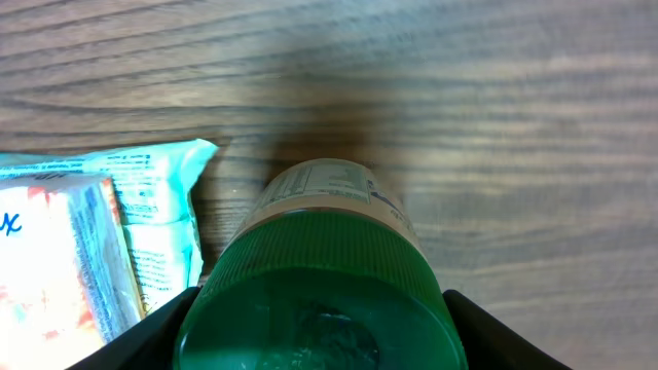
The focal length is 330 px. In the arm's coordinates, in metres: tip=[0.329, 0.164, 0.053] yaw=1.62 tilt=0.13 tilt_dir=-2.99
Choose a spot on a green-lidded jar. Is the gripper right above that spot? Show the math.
Green-lidded jar: at (321, 299)
Spot straight below the gripper: (328, 221)
Gap right in the picture: about -0.001 m
Gap up in the picture: about 0.021 m, after correcting for the viewing angle (in raw pixels, the point is below the landing spot)
Picture right, in the arm's axes = (cos(yaw), sin(yaw)) = (cos(1.62), sin(1.62)) = (-0.049, 0.999)
Picture up, in the arm's axes = (-sin(yaw), cos(yaw)) = (-0.999, -0.049)
Move = gap right * picture right + gap up * picture up = -0.001 * (-0.049, 0.999) + 0.021 * (-0.999, -0.049) = (-0.021, -0.002) m
Goal = tip + move = (0.329, 0.164) + (-0.021, -0.002) = (0.308, 0.162) m
Distance to move = sqrt((-0.021)^2 + (-0.002)^2) = 0.021 m
Lined up (within 0.02 m)? 0.021 >= 0.02, so no
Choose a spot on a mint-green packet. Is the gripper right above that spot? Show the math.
Mint-green packet: at (154, 171)
Spot straight below the gripper: (328, 221)
Gap right in the picture: about -0.065 m
Gap up in the picture: about 0.029 m
Picture right, in the arm's axes = (cos(yaw), sin(yaw)) = (cos(1.62), sin(1.62)) = (-0.049, 0.999)
Picture up, in the arm's axes = (-sin(yaw), cos(yaw)) = (-0.999, -0.049)
Move = gap right * picture right + gap up * picture up = -0.065 * (-0.049, 0.999) + 0.029 * (-0.999, -0.049) = (-0.026, -0.066) m
Goal = tip + move = (0.329, 0.164) + (-0.026, -0.066) = (0.303, 0.098) m
Distance to move = sqrt((-0.026)^2 + (-0.066)^2) = 0.071 m
Lined up (within 0.02 m)? 0.071 >= 0.02, so no
